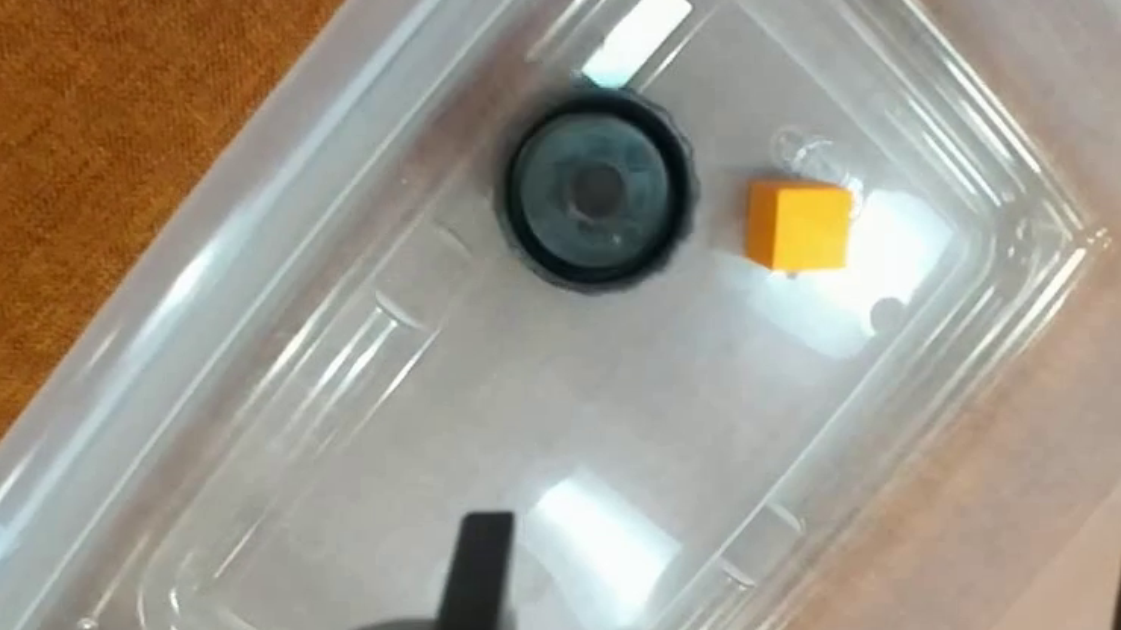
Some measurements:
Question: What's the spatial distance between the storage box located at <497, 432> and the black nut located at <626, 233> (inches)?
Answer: 3.1 inches.

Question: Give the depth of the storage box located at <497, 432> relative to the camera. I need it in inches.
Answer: 14.5 inches.

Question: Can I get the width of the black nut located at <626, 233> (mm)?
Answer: 58 millimeters.

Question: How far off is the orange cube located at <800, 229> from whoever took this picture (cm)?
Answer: 34.1 centimeters.

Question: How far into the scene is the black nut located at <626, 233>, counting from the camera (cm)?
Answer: 34.2 centimeters.

